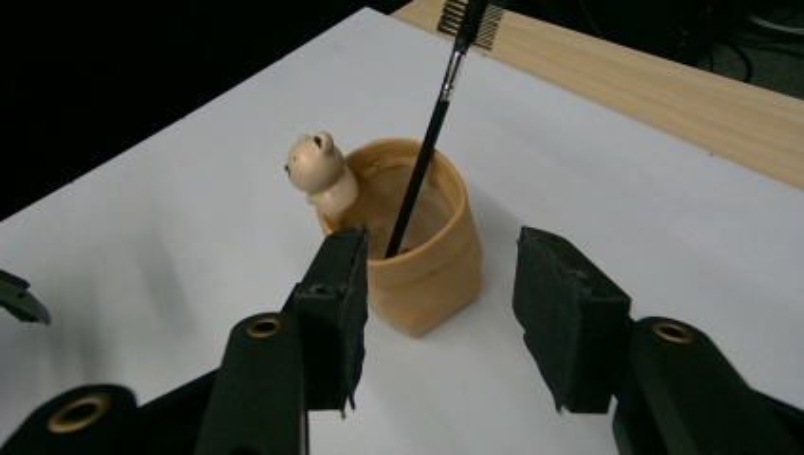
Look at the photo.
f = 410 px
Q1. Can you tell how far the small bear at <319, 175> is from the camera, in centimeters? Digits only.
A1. 18.3

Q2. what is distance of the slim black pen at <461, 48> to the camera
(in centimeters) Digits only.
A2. 17.2

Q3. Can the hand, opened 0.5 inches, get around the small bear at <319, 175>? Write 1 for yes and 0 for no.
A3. 0

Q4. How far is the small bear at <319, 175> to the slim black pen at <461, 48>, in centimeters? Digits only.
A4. 8.1

